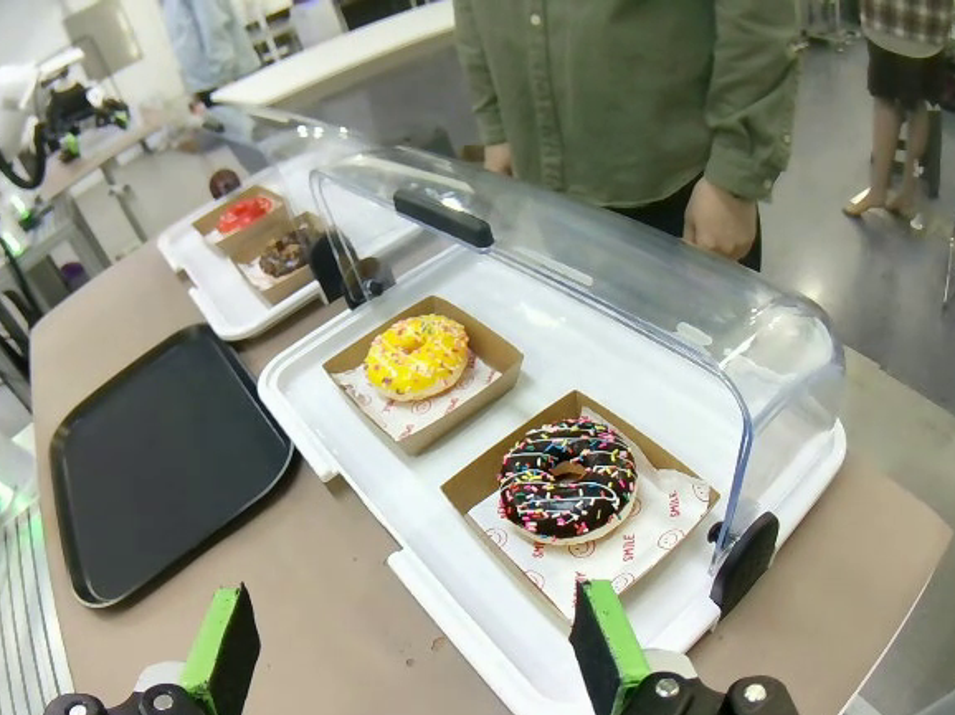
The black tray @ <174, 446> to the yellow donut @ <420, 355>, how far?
27.9cm
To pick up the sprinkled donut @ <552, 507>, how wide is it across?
8.9cm
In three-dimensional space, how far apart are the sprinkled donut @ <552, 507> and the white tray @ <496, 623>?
8.2cm
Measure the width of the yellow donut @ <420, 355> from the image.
9.2cm
